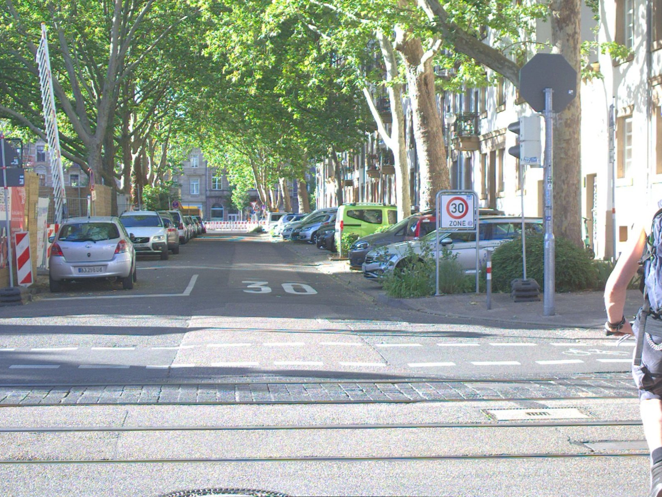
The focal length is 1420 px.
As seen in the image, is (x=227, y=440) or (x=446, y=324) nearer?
(x=227, y=440)

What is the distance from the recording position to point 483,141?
57.4m

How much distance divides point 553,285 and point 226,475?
16630 mm

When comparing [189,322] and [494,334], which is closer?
[494,334]

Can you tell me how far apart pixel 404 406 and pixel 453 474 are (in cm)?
338

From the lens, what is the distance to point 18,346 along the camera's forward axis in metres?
17.2

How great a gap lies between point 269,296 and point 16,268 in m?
5.52

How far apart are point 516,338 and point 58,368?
6274mm

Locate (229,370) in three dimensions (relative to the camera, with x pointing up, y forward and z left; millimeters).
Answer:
(-1243, 14582, 1039)

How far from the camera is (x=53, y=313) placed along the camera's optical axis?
22.7 metres

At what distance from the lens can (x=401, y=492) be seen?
788 cm

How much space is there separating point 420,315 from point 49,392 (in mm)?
10476

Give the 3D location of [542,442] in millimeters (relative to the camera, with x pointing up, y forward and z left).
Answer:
(-1333, 9812, -1464)

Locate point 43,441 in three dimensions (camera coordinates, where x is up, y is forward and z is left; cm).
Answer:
(-134, 995, 202)

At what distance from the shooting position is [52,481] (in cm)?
827

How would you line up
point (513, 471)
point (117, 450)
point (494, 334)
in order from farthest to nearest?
point (494, 334)
point (117, 450)
point (513, 471)

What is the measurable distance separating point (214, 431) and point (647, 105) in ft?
89.3

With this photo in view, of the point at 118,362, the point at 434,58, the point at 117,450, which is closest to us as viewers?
the point at 117,450

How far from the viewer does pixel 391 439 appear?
10.0 m

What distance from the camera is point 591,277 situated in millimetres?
24654

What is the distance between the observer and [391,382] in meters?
13.5

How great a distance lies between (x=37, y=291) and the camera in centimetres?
2537

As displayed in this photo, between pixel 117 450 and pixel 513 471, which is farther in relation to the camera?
pixel 117 450
